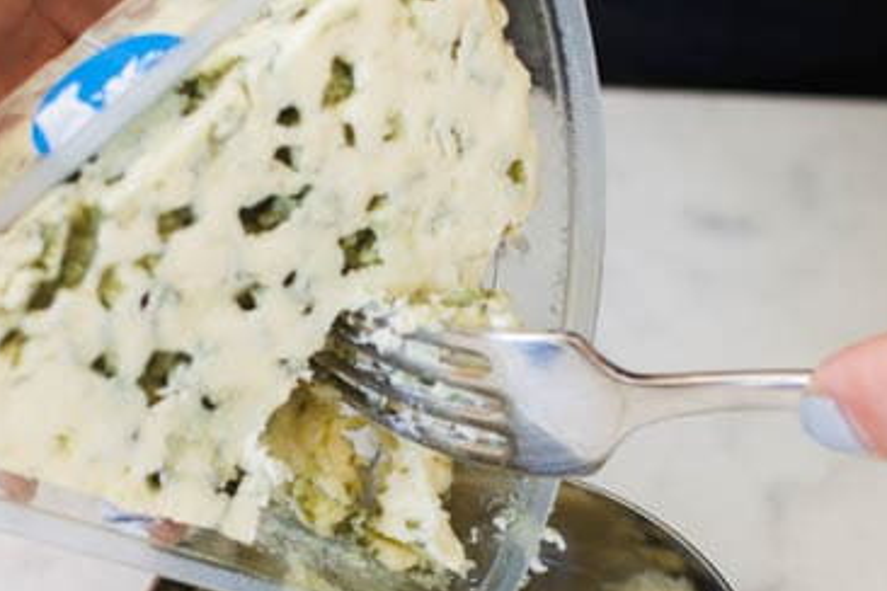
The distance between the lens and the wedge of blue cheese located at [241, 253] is 19.9 inches.
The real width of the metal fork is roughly 0.8 inches.
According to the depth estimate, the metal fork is 21.2 inches from the camera.
